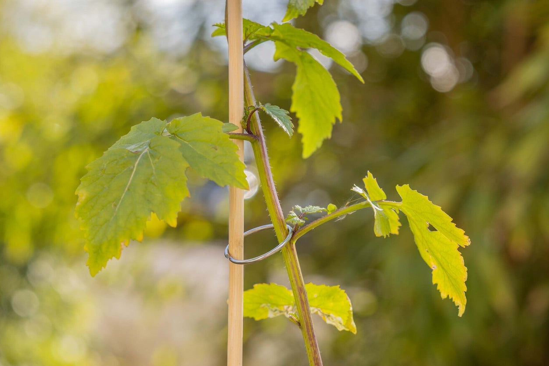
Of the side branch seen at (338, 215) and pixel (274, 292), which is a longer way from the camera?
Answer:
pixel (274, 292)
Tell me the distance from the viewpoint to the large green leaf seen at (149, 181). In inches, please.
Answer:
about 9.9 in
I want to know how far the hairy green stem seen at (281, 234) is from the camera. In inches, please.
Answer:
about 11.2 in
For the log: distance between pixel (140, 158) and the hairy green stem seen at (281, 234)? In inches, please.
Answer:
about 2.8 in
